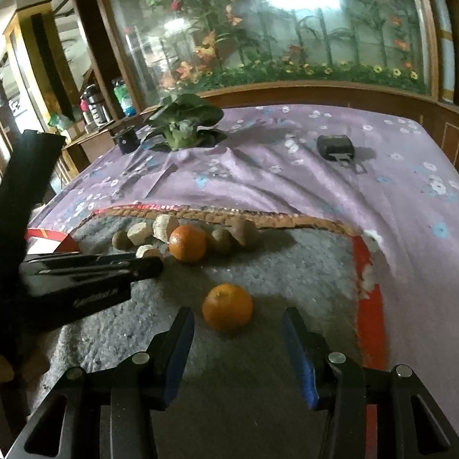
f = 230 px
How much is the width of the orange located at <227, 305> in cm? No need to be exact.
~3 centimetres
